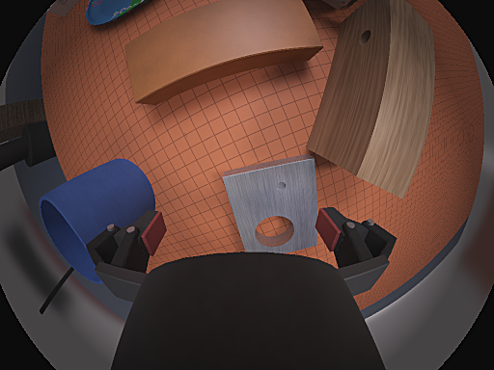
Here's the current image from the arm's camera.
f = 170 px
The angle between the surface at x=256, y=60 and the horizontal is 90°.
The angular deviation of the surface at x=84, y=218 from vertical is 0°.
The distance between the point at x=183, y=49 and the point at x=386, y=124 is 0.128 m.
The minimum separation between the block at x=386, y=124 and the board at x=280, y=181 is 0.004 m.
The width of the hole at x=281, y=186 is 0.008 m.
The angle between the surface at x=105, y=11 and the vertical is 88°.
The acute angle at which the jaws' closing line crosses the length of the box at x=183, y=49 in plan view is 16°.
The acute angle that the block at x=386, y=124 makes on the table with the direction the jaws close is 73°.
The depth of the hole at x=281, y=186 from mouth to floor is 0.003 m.
